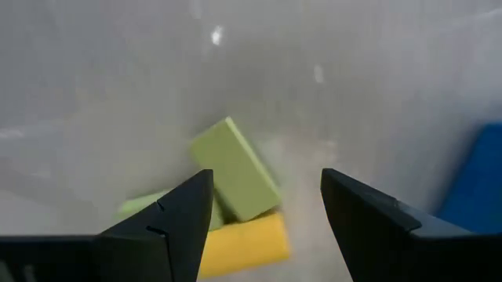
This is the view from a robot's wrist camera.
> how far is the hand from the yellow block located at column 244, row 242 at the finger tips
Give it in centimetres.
about 7 cm
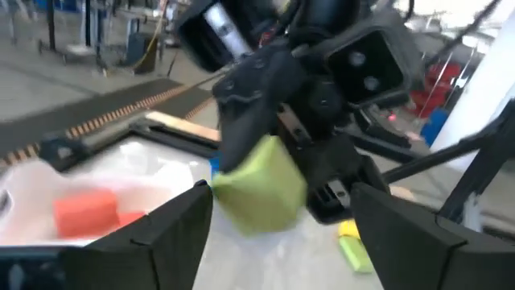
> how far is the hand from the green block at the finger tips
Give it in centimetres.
about 1 cm
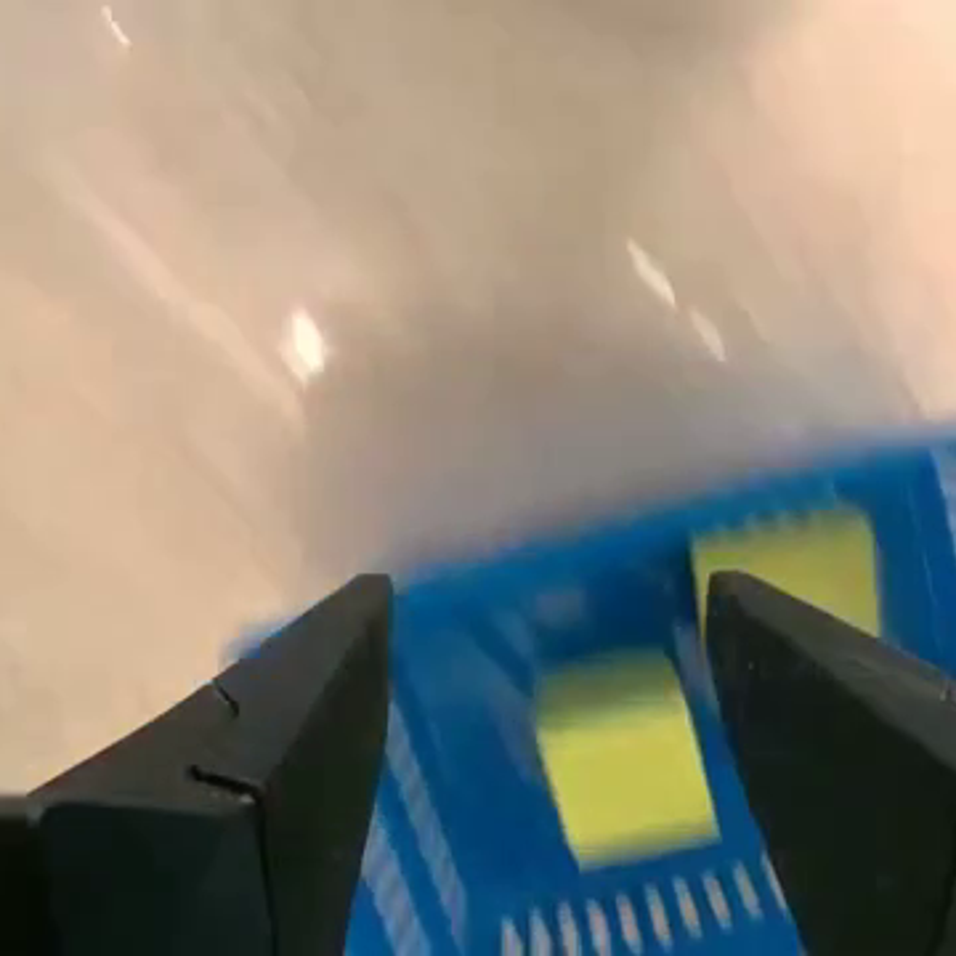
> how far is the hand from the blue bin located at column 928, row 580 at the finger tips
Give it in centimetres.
about 13 cm
